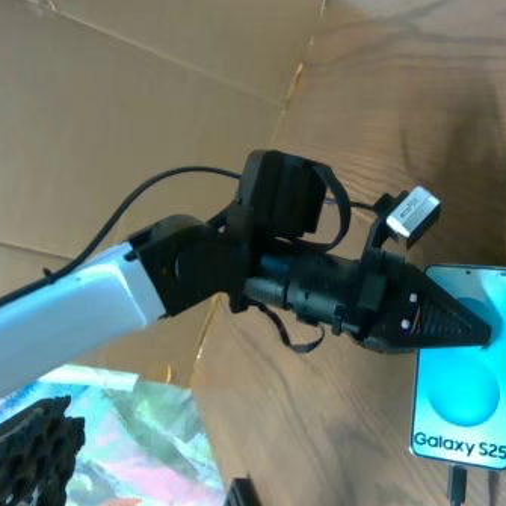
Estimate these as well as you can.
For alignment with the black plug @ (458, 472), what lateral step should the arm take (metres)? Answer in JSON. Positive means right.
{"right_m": 0.119}
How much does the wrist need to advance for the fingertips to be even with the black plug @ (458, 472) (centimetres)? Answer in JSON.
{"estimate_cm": 19.1}
